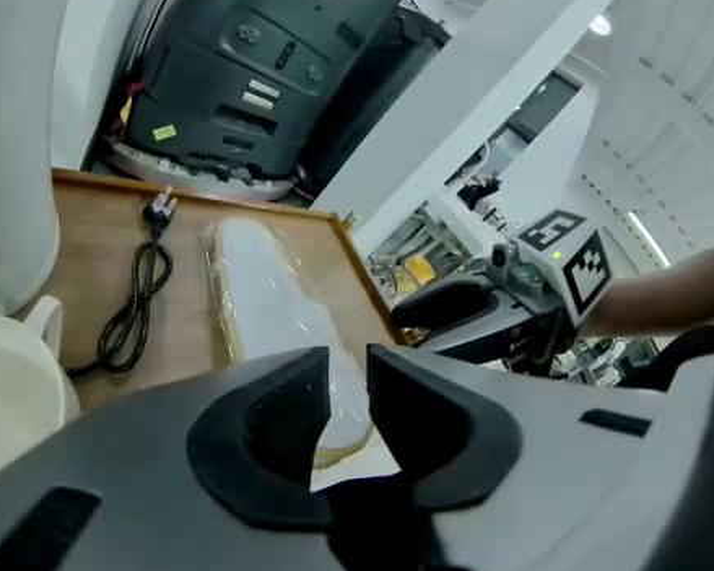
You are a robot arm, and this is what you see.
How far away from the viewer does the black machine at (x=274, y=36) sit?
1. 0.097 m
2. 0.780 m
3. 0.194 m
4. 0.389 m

4

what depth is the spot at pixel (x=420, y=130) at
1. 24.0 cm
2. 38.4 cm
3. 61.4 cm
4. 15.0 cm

3

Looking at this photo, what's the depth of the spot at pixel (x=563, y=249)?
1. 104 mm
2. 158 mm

2

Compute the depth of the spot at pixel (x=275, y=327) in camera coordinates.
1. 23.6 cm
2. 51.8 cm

1

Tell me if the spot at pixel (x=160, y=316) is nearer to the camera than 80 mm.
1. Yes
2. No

2

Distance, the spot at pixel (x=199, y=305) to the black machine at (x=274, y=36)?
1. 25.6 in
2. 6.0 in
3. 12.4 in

1

